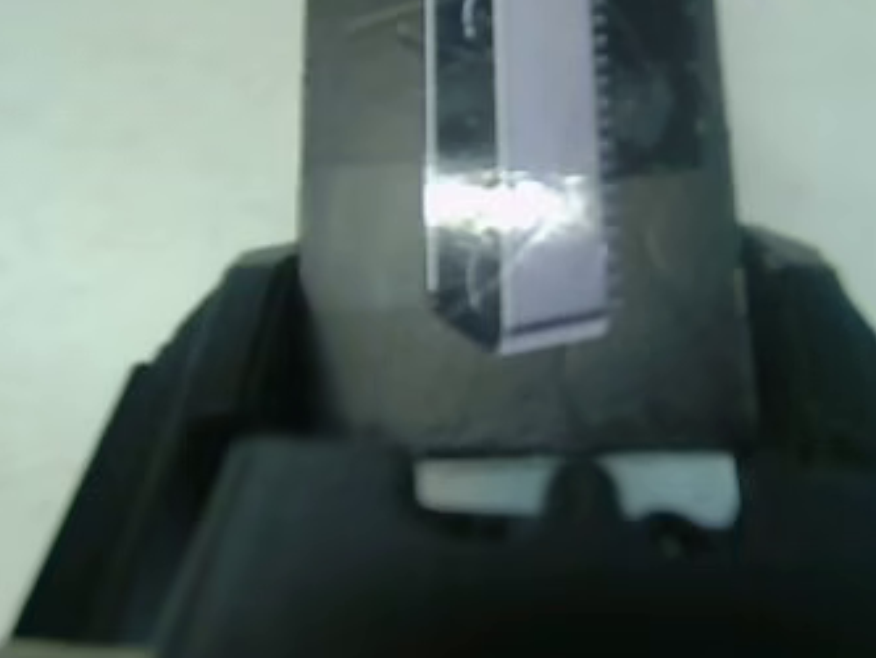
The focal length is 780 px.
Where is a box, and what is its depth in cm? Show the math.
Pixel: (522, 243)
Edge pixels: (306, 89), (715, 56)
Span in pixels = sqrt((715 - 306)^2 + (89 - 56)^2) = 410 px
True span: about 5.4 cm
Distance = focal length * true span / span in pixels = 780 * 5.4 / 410 = 10.3 cm
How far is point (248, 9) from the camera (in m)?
0.184
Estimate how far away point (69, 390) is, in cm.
15.0
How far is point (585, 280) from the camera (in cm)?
9.4
